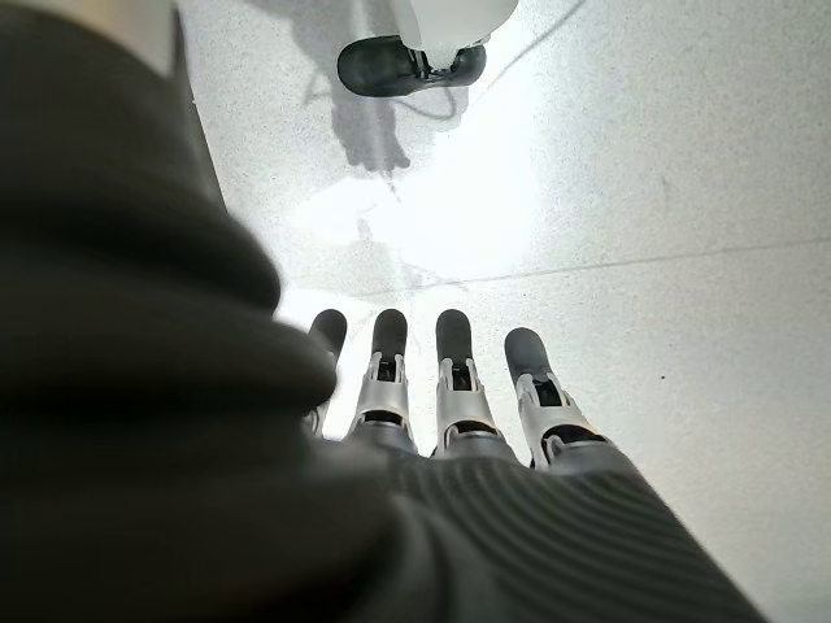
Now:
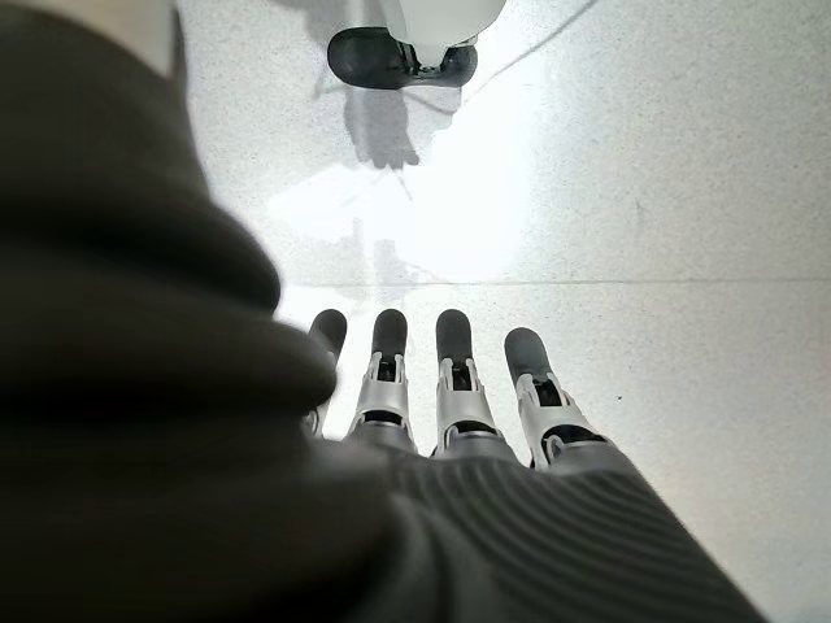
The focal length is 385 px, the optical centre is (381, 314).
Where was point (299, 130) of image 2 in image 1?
[315, 146]
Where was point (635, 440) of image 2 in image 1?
[683, 418]
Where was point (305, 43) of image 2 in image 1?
[315, 61]
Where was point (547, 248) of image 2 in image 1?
[574, 234]
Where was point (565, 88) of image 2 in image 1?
[577, 73]
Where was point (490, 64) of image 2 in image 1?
[499, 58]
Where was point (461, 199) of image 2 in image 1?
[482, 194]
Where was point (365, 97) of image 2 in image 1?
[378, 107]
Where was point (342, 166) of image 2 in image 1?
[359, 176]
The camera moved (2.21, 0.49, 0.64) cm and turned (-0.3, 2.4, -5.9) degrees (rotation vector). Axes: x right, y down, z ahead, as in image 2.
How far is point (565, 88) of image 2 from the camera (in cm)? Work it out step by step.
Same point in image 1: (577, 73)
Lens distortion: small
With the camera's turn undone = (577, 73) rotated by (0.3, -2.4, 5.9) degrees = (581, 96)
Parallax in x = 581 − 565 = 16 px
Pixels from centre = 581 − 381 = 200 px
Depth = (focal length × move right − pixels from centre × move ahead) ÷ parallax = (385 × 2.21 − 200 × 0.64) ÷ 16 = (850.85 − 128) ÷ 16 = 722.85 ÷ 16 = 45.2 cm
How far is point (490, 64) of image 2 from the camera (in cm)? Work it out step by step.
Same point in image 1: (499, 58)
Lens distortion: small
With the camera's turn undone = (499, 58) rotated by (0.3, -2.4, 5.9) degrees = (507, 71)
Parallax in x = 507 − 490 = 17 px
Pixels from centre = 507 − 381 = 126 px
Depth = (focal length × move right − pixels from centre × move ahead) ÷ parallax = (385 × 2.21 − 126 × 0.64) ÷ 17 = (850.85 − 80.64) ÷ 17 = 770.21 ÷ 17 = 45.3 cm
